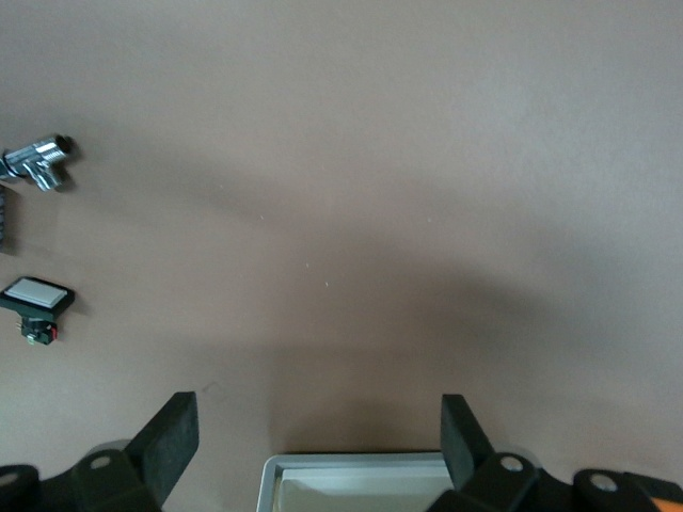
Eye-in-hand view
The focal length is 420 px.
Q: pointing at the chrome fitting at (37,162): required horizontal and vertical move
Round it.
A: left by 24 cm; up by 13 cm
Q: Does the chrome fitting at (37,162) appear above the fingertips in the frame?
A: yes
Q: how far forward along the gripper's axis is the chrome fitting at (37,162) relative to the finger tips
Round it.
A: 18 cm
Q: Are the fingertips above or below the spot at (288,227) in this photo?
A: below
